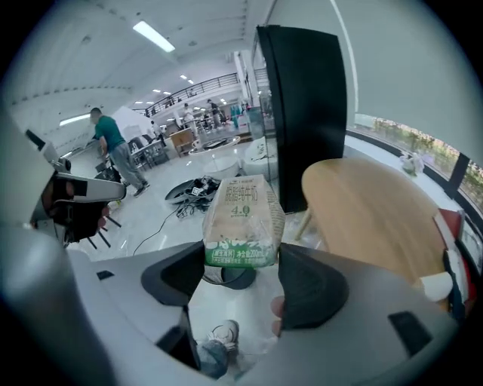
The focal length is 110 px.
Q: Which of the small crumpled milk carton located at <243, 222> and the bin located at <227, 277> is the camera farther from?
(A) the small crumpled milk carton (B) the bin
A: (B)
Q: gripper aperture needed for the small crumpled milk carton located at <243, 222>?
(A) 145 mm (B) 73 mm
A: (B)
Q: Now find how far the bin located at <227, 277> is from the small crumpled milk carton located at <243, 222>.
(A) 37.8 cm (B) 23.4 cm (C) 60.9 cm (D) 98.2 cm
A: (C)
